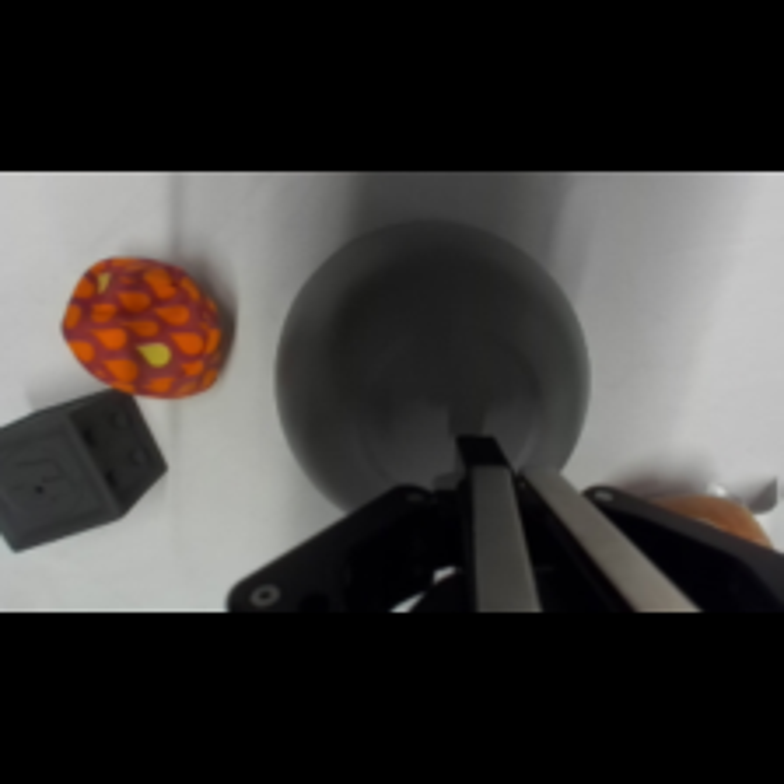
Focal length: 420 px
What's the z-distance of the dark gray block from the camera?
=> 196 mm
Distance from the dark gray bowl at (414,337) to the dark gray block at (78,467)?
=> 166 mm
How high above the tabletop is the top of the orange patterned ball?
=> 47 mm
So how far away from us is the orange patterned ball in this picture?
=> 185 mm
